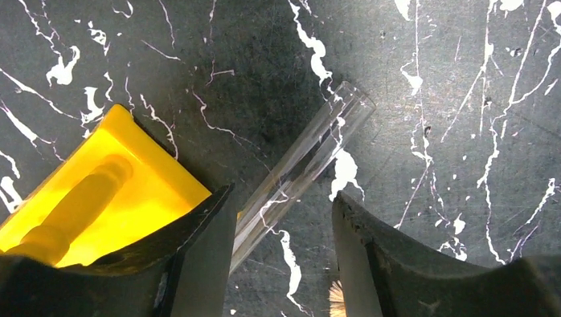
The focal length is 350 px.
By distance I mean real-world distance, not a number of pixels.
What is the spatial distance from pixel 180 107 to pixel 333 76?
0.232ft

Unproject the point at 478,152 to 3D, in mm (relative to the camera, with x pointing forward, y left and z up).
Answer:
(158, -92, 3)

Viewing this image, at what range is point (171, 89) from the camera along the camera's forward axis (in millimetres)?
155

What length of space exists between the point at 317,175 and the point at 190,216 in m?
0.079

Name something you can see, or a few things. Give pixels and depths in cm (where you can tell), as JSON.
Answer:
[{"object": "thin clear glass rod", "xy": [315, 148]}, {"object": "orange-yellow rack", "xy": [113, 188], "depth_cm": 15.0}]

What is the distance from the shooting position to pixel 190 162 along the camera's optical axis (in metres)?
0.173

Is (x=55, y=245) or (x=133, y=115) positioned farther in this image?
(x=133, y=115)

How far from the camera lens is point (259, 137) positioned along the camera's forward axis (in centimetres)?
16.3

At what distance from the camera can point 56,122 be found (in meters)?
0.168

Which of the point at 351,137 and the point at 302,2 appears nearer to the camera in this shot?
the point at 302,2

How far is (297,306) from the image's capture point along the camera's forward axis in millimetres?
214

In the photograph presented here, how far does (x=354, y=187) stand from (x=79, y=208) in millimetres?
120

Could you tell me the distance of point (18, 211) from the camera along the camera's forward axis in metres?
0.194

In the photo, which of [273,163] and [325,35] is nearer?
[325,35]

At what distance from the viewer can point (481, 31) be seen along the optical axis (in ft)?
0.440

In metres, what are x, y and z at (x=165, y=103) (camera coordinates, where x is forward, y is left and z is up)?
(0.159, 0.052, 0.025)

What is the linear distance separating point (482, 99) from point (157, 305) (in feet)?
0.485

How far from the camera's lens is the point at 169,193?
0.538 feet
